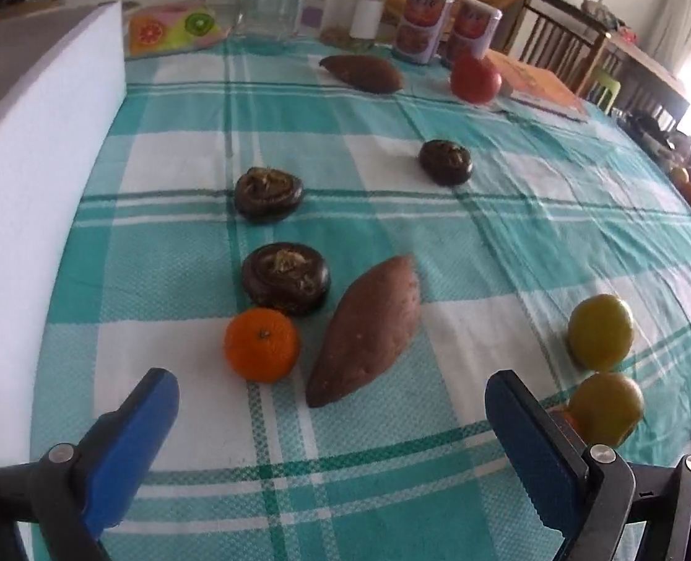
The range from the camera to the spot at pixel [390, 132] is 0.333 meters.
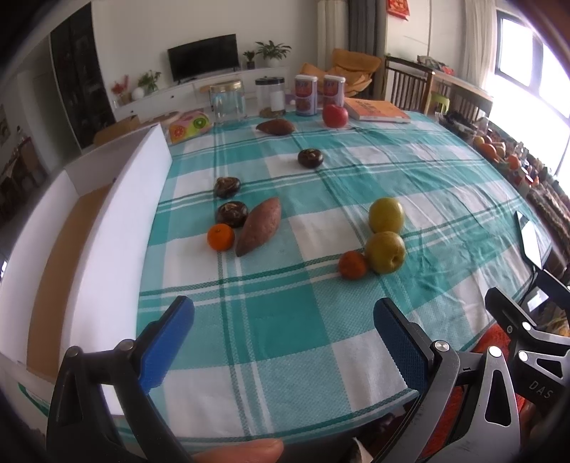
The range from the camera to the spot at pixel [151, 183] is 0.316 meters.
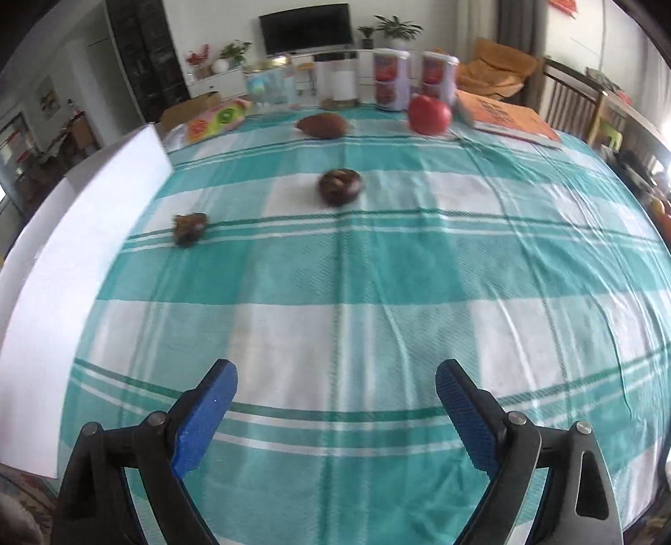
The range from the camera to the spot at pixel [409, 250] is 0.207 meters.
